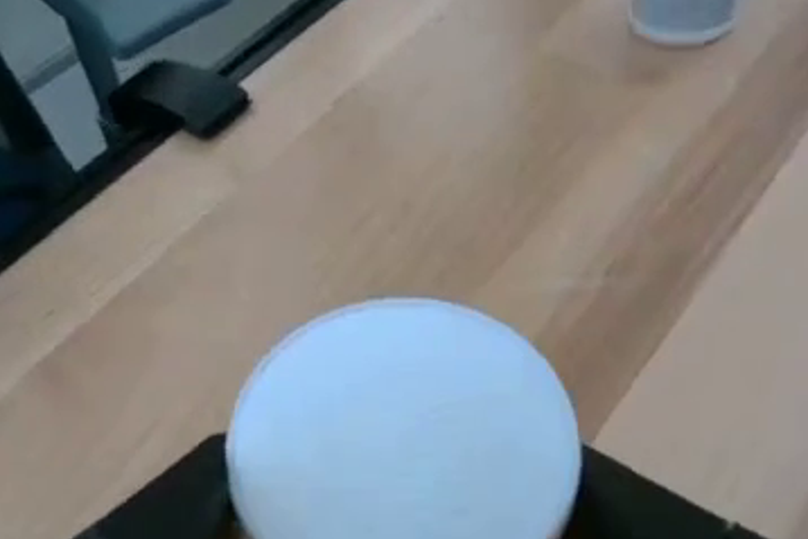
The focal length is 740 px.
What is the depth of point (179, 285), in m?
0.222
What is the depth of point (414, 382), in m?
0.094
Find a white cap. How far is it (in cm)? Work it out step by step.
Location: (402, 456)
Opposite edges: (229, 456), (578, 456)
Size in pixels = 578 − 229 = 349 px
Physical size ≈ 4.2 cm
Depth = focal length × physical size / size in pixels = 740 × 4.2 / 349 = 8.9 cm
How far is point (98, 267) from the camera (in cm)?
23.5
